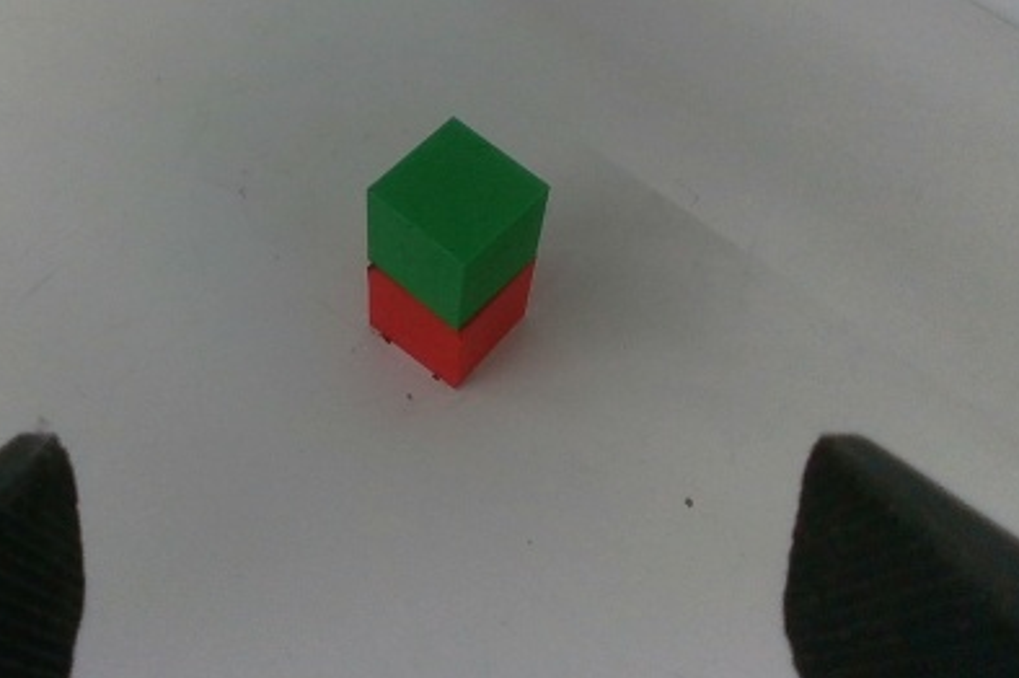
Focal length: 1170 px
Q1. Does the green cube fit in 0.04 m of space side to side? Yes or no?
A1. no

